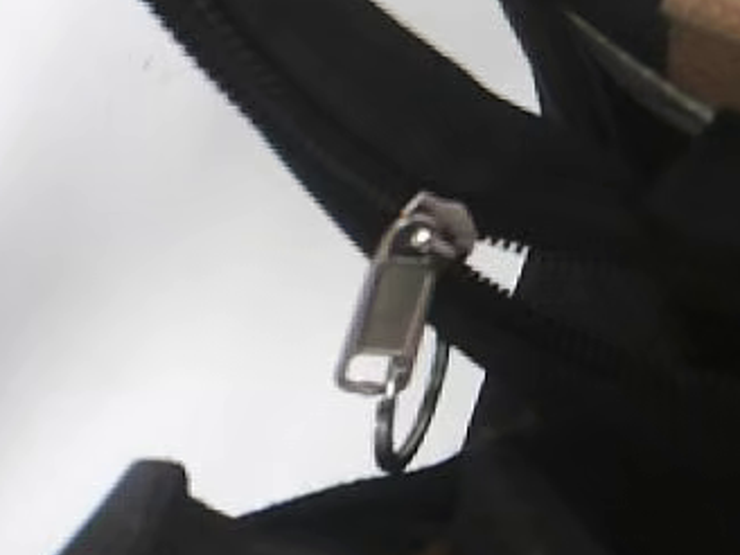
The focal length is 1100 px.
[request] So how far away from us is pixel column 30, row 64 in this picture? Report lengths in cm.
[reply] 37.4cm
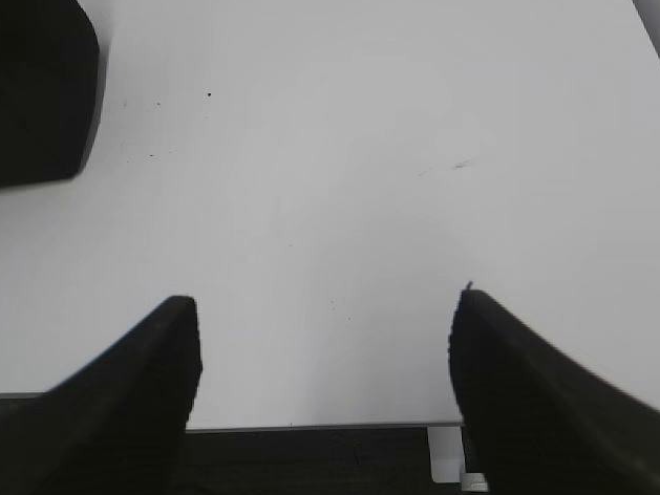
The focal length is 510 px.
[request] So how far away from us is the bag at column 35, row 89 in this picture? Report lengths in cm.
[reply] 37.0cm
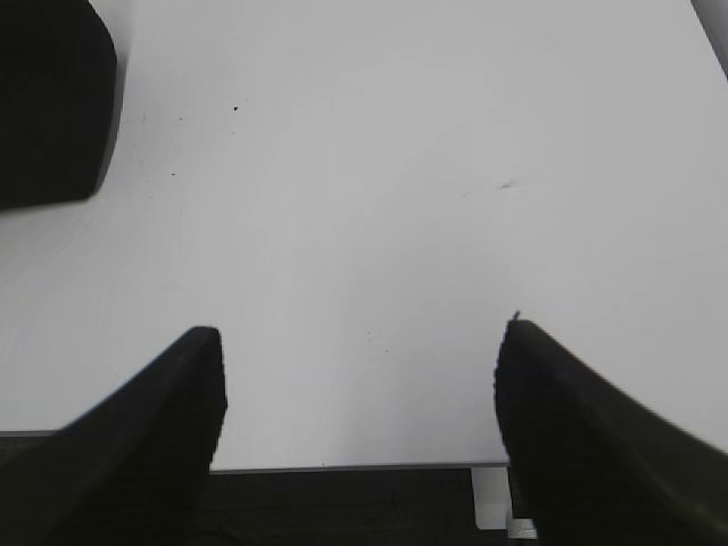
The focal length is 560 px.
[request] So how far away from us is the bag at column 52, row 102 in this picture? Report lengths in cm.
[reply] 38.0cm
